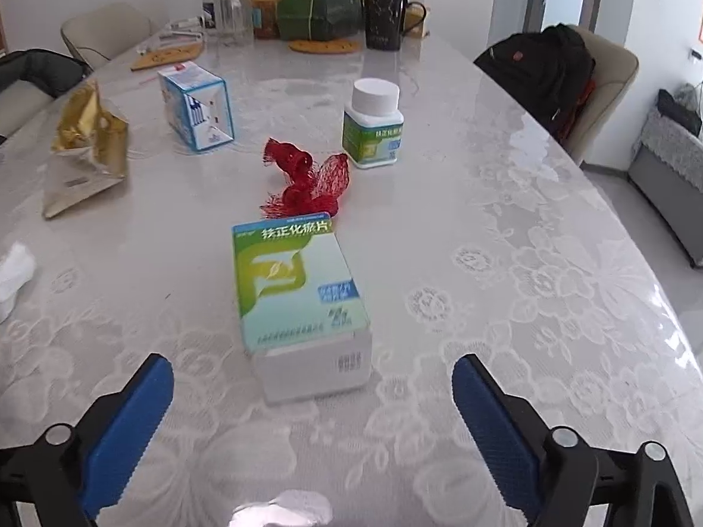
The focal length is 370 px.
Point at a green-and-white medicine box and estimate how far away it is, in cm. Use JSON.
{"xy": [302, 298], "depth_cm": 14.4}
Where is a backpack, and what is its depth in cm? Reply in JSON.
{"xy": [539, 63], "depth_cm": 69.8}
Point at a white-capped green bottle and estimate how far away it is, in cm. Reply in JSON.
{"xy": [374, 125], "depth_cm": 26.5}
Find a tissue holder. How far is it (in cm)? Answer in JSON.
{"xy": [320, 13], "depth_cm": 58.1}
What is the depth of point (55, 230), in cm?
24.9
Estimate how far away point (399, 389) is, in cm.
16.4
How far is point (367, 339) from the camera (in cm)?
13.6
